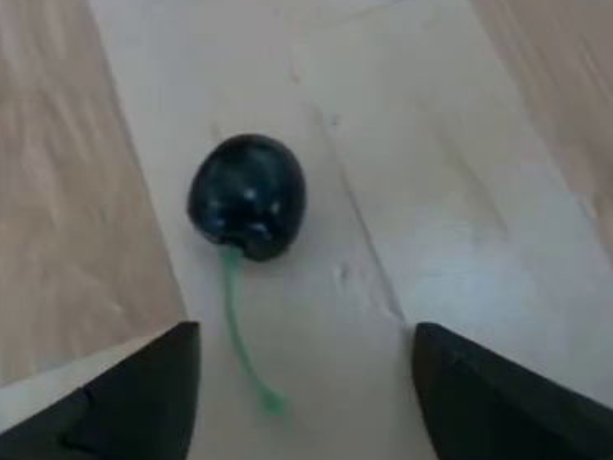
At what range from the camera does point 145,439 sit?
0.226 feet

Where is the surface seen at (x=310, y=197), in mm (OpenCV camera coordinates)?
(1, -7, 119)

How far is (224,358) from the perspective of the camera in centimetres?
11.1

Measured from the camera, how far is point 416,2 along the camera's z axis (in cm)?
13.0

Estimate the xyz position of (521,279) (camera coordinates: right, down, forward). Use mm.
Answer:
(44, 10, 113)

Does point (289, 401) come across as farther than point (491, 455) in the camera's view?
Yes

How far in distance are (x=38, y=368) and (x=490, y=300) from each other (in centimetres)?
9.8

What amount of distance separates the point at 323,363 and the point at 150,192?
5.5 centimetres

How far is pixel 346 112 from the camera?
12.4cm

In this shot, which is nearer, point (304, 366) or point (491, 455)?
point (491, 455)

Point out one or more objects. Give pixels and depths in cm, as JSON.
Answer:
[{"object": "dark berry", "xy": [249, 195], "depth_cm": 10.2}]

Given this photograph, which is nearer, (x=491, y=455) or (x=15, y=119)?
(x=491, y=455)

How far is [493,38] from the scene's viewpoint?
0.416 ft

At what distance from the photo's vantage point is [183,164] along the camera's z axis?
0.401 ft

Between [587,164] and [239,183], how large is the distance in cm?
7.4

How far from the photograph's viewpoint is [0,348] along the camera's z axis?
0.113 m

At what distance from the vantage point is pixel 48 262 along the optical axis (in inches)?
4.64

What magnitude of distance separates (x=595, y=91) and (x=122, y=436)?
118mm
